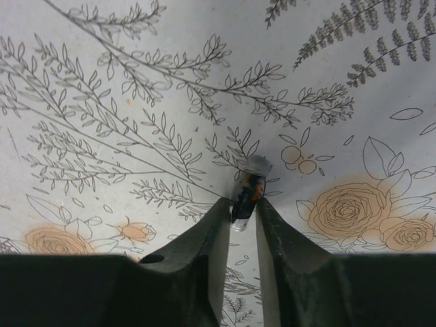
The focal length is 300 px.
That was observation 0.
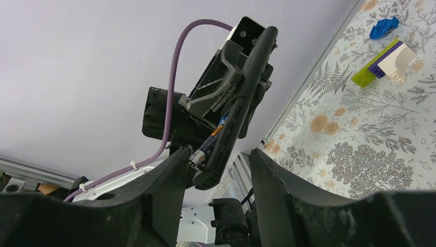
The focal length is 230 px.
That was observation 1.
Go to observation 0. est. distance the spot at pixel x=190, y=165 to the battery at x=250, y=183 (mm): 29
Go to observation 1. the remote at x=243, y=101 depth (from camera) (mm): 161
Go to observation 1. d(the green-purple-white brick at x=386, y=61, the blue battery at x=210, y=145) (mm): 401
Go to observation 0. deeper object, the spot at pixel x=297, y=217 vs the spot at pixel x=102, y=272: spot at pixel x=297, y=217
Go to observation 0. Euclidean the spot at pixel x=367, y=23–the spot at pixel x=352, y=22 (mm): 5
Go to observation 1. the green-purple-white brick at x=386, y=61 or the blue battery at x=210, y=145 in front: blue battery
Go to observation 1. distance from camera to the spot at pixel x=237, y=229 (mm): 442
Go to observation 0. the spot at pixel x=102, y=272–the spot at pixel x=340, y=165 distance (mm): 119
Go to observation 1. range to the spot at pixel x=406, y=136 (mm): 349
